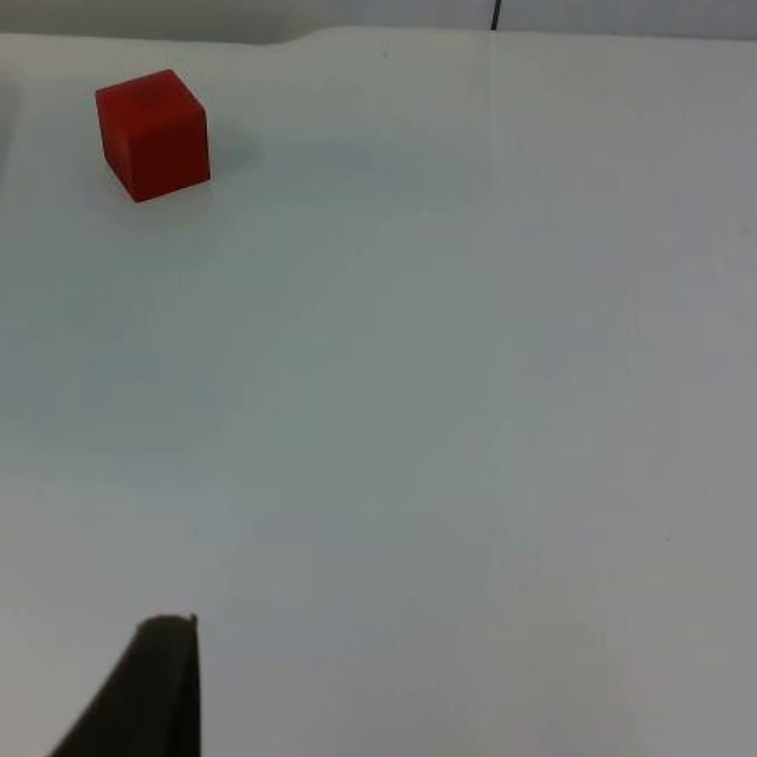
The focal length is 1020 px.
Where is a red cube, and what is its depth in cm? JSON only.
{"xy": [152, 120], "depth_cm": 57.7}
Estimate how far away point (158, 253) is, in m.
0.58
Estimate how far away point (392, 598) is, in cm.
43.5
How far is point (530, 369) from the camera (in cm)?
51.7
